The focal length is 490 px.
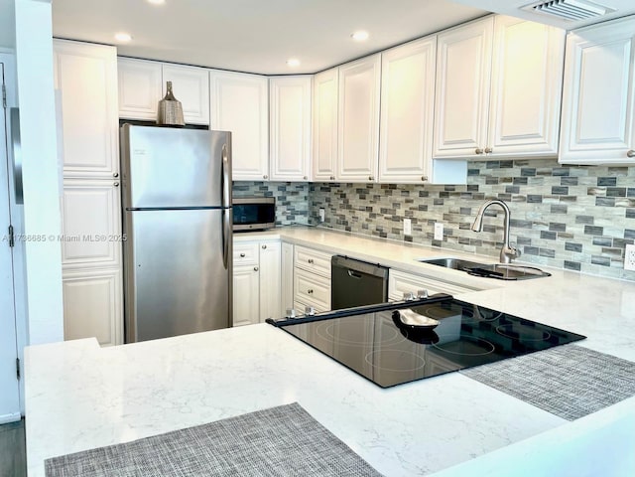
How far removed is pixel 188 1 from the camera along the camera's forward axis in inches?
96.3

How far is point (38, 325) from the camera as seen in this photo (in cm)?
205

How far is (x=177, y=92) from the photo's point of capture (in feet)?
11.9

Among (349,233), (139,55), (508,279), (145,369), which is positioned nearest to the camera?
(145,369)

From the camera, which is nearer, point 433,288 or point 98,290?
point 433,288

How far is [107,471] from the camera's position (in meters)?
0.71

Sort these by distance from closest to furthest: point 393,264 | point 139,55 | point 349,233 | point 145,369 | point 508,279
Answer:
point 145,369
point 508,279
point 393,264
point 139,55
point 349,233

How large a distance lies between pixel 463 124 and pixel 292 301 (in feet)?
6.15

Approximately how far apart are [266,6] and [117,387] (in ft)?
6.96

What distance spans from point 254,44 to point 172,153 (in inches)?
35.3

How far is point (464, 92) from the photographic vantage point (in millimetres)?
2625

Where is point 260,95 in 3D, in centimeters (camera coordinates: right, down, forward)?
(-47, -117, 400)

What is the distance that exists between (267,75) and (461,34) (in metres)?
1.85

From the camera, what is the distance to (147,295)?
123 inches

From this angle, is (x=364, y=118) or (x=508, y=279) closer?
(x=508, y=279)

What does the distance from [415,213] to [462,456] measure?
273 centimetres

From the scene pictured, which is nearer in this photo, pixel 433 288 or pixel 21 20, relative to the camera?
pixel 21 20

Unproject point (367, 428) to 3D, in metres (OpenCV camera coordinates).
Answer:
(0.09, 0.33, 0.85)

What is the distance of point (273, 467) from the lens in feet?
2.39

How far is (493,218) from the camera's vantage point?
2.83 meters

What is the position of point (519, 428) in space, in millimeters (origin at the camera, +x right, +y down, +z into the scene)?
(356, 335, 856)

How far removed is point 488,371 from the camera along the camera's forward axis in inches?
44.4

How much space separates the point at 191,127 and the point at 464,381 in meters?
3.24
